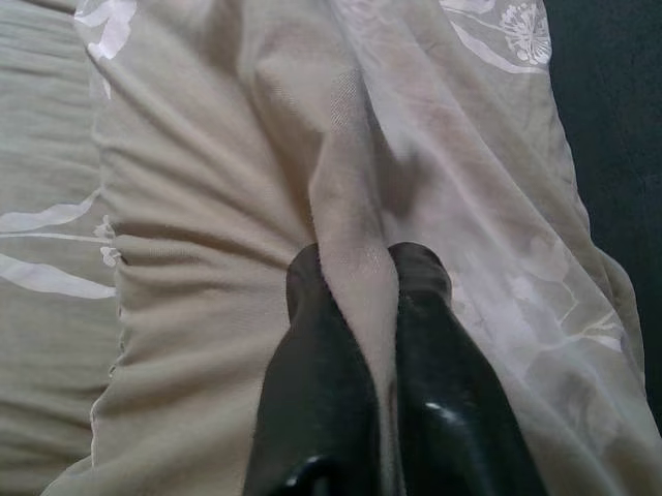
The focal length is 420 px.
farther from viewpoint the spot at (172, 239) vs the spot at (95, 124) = spot at (95, 124)
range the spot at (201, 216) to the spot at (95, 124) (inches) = 3.2
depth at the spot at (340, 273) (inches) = 2.8
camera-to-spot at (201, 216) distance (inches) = 5.7
